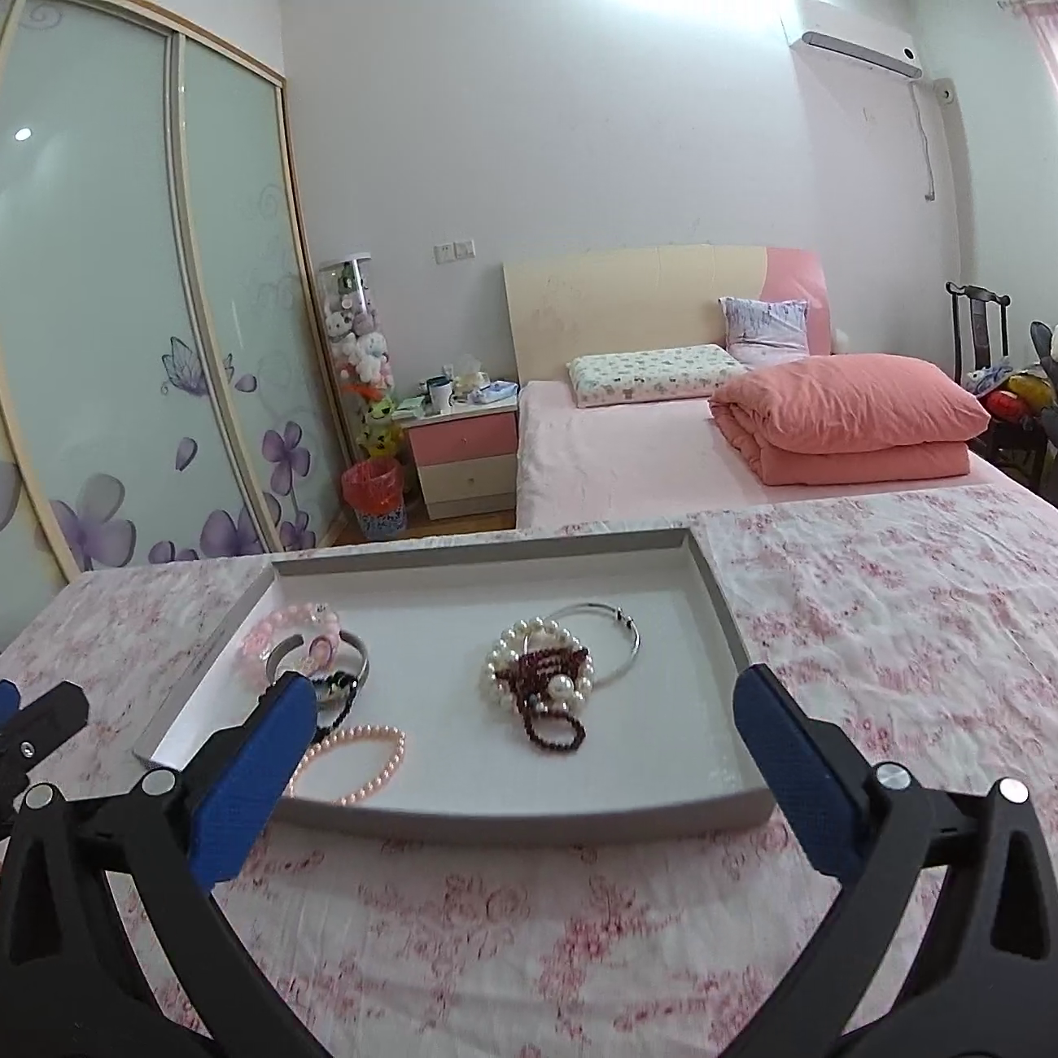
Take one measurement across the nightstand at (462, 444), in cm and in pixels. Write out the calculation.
Actual span ≈ 46.3 cm
Edge pixels: (457, 405), (473, 514)
Span in the image = √((473 - 457)² + (514 - 405)²) = 110 px
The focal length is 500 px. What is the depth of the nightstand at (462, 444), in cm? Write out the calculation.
Depth = focal length · actual span / span in the image = 500 · 46.3 / 110 = 210.5 cm
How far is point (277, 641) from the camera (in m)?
0.331
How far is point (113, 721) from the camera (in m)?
0.262
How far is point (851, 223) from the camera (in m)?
1.760
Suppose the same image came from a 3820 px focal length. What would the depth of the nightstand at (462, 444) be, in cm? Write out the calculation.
Depth = focal length · actual span / span in the image = 3820 · 46.3 / 110 = 1607.9 cm
